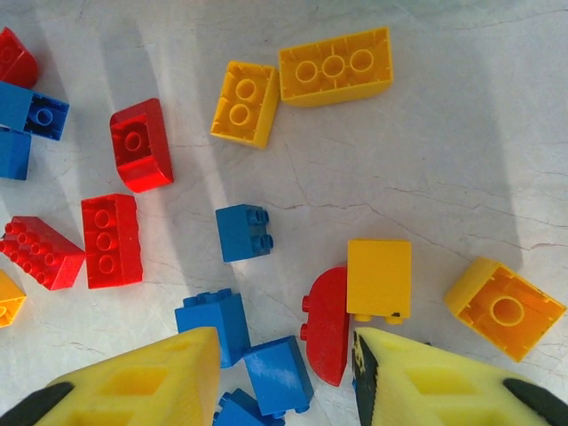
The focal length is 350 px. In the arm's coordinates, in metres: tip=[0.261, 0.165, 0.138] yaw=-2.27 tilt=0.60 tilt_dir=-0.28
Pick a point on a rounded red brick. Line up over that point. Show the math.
Rounded red brick: at (327, 323)
Spot straight below the gripper: (333, 294)
Error right in the picture ~ -0.004 m
Error up in the picture ~ -0.015 m
Picture right, in the arm's axes = (cos(yaw), sin(yaw)) = (cos(-2.27), sin(-2.27)) = (-0.644, -0.765)
Picture up, in the arm's axes = (-sin(yaw), cos(yaw)) = (0.765, -0.644)
Move = error right * picture right + error up * picture up = -0.004 * (-0.644, -0.765) + (-0.015) * (0.765, -0.644) = (-0.009, 0.013) m
New position = tip + move = (0.261, 0.165) + (-0.009, 0.013) = (0.252, 0.178) m
Length of the move = sqrt((-0.009)**2 + 0.013**2) = 0.016 m
Lined up before moving (within 0.02 m)? 0.016 < 0.02, so yes
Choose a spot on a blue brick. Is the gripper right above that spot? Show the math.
Blue brick: at (280, 373)
Spot straight below the gripper: (333, 294)
Error right in the picture ~ -0.036 m
Error up in the picture ~ -0.050 m
Picture right, in the arm's axes = (cos(yaw), sin(yaw)) = (cos(-2.27), sin(-2.27)) = (-0.644, -0.765)
Picture up, in the arm's axes = (-sin(yaw), cos(yaw)) = (0.765, -0.644)
Move = error right * picture right + error up * picture up = -0.036 * (-0.644, -0.765) + (-0.050) * (0.765, -0.644) = (-0.015, 0.060) m
New position = tip + move = (0.261, 0.165) + (-0.015, 0.060) = (0.246, 0.225) m
Length of the move = sqrt((-0.015)**2 + 0.060**2) = 0.062 m
Lined up (within 0.02 m)? 0.062 >= 0.02, so no
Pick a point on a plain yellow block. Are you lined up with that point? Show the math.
Plain yellow block: at (380, 280)
Spot straight below the gripper: (333, 294)
Error right in the picture ~ 0.023 m
Error up in the picture ~ 0.008 m
Picture right, in the arm's axes = (cos(yaw), sin(yaw)) = (cos(-2.27), sin(-2.27)) = (-0.644, -0.765)
Picture up, in the arm's axes = (-sin(yaw), cos(yaw)) = (0.765, -0.644)
Move = error right * picture right + error up * picture up = 0.023 * (-0.644, -0.765) + 0.008 * (0.765, -0.644) = (-0.009, -0.023) m
New position = tip + move = (0.261, 0.165) + (-0.009, -0.023) = (0.252, 0.142) m
Length of the move = sqrt((-0.009)**2 + (-0.023)**2) = 0.025 m
Lined up (within 0.02 m)? 0.025 >= 0.02, so no
